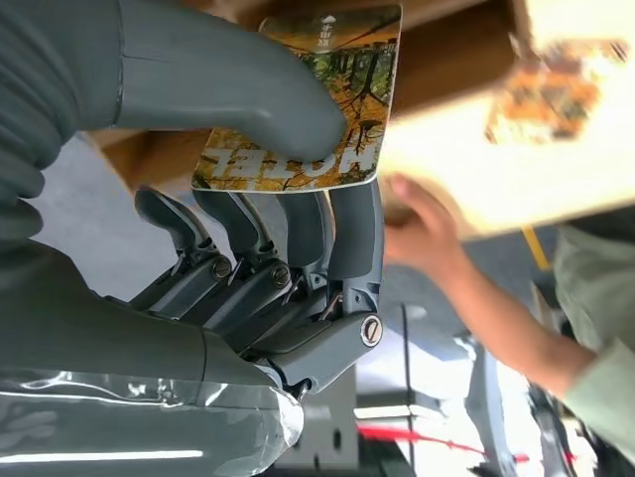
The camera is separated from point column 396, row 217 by 47 centimeters.
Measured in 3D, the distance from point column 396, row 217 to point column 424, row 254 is 5 centimeters.
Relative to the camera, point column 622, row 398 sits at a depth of 44 centimeters.
